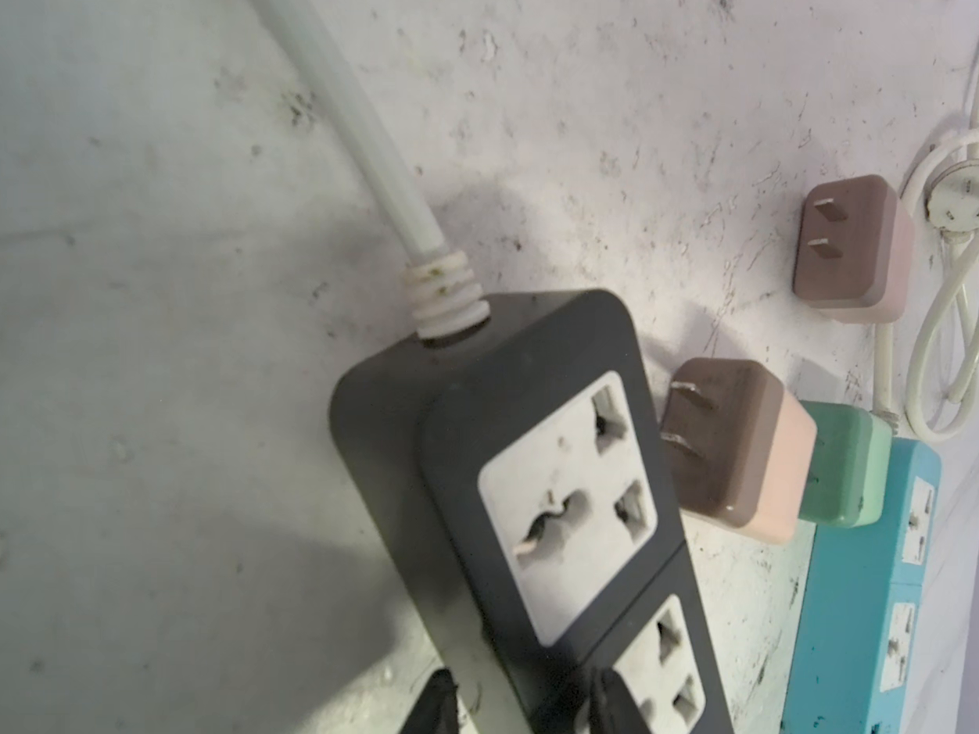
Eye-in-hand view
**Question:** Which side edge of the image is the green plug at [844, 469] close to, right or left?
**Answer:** right

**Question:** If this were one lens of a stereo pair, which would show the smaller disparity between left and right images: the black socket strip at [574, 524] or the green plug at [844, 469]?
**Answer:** the green plug

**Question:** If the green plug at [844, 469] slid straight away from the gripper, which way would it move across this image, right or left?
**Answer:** right

